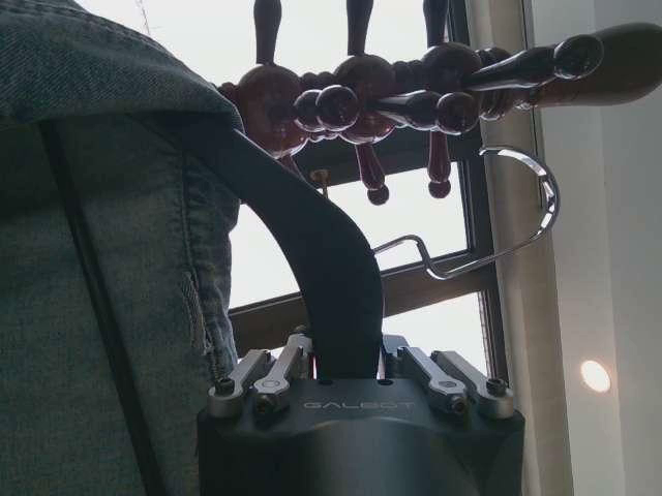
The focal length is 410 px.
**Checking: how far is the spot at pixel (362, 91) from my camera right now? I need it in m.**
~0.377 metres

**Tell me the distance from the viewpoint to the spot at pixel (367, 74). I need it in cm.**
~37.7 centimetres

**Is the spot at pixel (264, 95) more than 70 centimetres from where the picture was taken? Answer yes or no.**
no

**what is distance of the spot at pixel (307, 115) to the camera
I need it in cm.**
~28.6 centimetres

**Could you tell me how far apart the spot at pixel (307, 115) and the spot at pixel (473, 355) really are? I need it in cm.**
~163.5 centimetres

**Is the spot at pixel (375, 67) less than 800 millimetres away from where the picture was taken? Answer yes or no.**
yes

